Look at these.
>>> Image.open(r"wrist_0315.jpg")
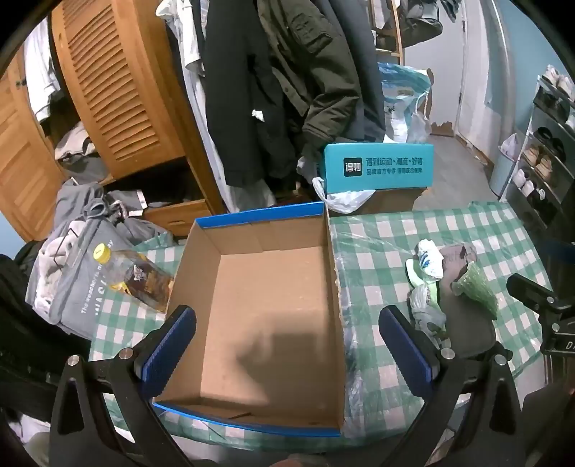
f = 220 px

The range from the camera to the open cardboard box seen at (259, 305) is 37 cm.
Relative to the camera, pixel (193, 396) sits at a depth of 26 cm.
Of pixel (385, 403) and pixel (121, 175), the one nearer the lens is pixel (385, 403).
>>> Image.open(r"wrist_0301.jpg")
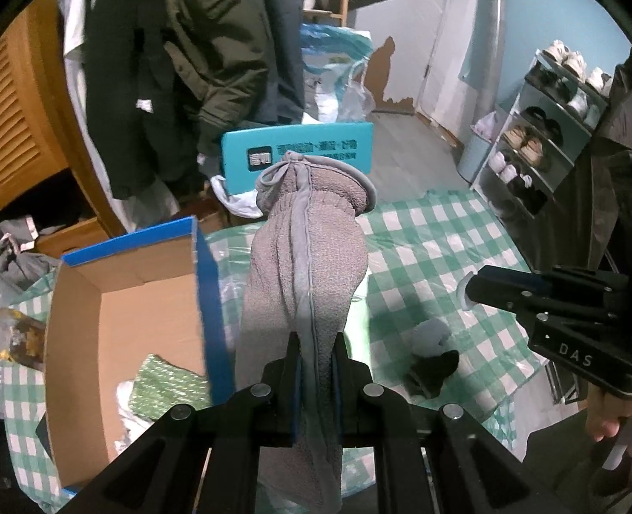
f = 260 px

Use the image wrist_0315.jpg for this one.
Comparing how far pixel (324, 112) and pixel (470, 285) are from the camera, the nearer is pixel (470, 285).
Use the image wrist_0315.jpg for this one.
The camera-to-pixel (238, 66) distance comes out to 41 cm.
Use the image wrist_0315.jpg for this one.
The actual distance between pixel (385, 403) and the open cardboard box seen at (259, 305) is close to 26 cm.
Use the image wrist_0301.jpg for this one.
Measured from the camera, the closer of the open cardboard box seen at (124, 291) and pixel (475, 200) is the open cardboard box seen at (124, 291).
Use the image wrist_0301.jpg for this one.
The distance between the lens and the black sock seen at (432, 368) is 29 cm.
